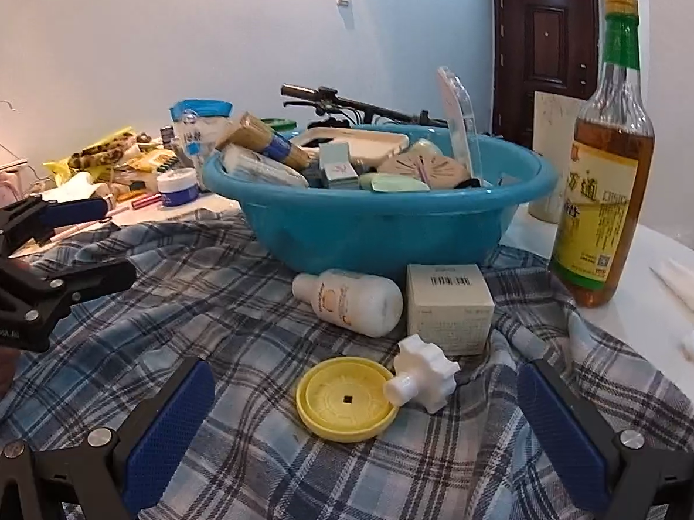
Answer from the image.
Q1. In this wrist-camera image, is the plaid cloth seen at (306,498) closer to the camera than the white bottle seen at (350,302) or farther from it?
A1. Closer

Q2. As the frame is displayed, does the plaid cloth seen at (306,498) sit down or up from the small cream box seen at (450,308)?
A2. Down

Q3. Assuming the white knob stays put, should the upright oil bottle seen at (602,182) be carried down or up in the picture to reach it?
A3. Down

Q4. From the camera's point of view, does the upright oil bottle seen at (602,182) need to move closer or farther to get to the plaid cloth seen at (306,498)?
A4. Closer

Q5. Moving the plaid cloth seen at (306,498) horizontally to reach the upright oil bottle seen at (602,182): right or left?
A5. Right

